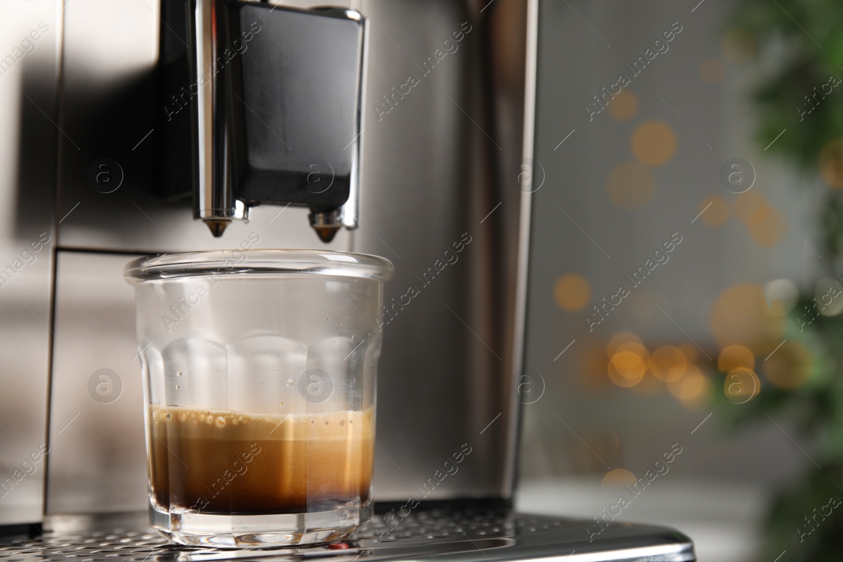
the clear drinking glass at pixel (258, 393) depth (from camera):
0.37 meters.
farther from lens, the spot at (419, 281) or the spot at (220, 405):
The spot at (419, 281).
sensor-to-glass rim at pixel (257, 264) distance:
0.36 meters.
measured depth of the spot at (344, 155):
0.40 meters.
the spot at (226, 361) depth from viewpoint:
0.37 meters.
